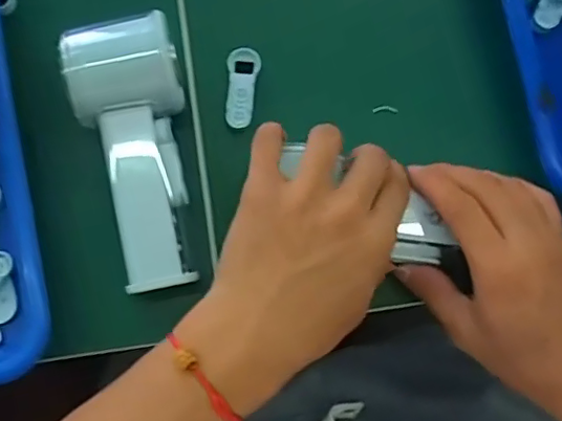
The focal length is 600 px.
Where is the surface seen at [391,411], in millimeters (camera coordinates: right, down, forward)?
(75, 137, 414)

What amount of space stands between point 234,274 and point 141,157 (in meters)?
0.10

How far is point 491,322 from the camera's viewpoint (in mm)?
304

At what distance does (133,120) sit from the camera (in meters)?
0.32

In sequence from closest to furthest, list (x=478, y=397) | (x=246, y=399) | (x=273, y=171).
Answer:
(x=246, y=399) < (x=273, y=171) < (x=478, y=397)

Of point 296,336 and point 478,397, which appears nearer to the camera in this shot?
point 296,336

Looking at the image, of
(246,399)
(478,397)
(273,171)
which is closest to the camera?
(246,399)

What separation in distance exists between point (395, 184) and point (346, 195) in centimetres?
3.4

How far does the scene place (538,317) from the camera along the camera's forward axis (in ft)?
0.95

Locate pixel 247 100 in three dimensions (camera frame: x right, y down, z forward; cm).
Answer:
(-2.0, -6.7, 36.2)

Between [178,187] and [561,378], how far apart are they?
0.21m

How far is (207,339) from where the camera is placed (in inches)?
10.05

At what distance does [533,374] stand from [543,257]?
58mm

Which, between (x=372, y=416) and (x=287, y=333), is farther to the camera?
(x=372, y=416)

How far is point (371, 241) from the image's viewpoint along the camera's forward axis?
280mm

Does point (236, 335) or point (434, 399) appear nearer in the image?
point (236, 335)

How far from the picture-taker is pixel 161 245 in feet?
1.05

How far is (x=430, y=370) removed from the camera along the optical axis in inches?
16.27

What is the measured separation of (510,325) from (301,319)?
107 millimetres

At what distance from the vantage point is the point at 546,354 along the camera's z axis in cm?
29.1

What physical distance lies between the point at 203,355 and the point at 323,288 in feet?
0.20

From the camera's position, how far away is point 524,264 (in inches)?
11.78

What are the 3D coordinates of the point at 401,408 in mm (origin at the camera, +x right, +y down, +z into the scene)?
(82, 135, 413)
